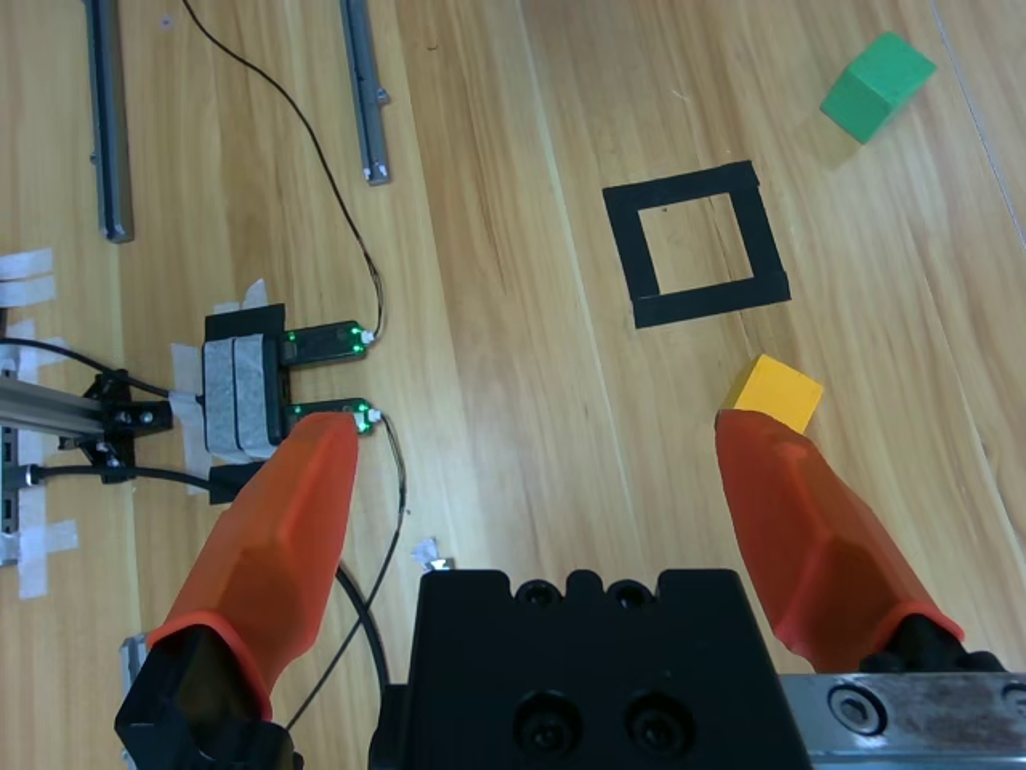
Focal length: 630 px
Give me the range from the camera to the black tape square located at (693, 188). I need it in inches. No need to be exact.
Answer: about 17 in
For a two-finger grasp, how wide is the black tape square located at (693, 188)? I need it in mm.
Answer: about 101 mm
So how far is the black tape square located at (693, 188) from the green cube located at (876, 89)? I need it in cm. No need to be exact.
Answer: about 12 cm
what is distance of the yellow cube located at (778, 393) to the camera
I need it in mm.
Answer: about 355 mm
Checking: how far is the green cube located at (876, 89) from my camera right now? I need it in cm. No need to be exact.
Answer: about 38 cm
